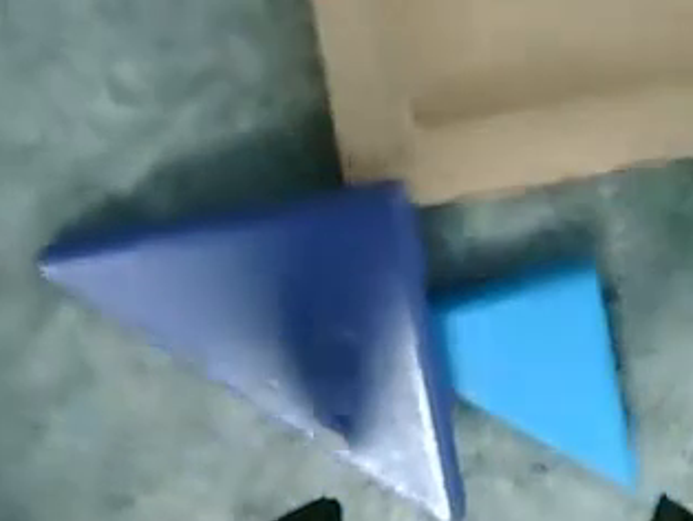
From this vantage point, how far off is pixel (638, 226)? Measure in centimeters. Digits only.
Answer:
14.4
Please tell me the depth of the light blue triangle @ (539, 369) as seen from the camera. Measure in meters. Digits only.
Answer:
0.139
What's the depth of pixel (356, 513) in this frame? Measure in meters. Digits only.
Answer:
0.152
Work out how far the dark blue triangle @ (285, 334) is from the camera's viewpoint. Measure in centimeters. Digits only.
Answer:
13.3
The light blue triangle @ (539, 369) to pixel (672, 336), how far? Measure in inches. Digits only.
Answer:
1.0
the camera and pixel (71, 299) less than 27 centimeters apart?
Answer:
Yes.
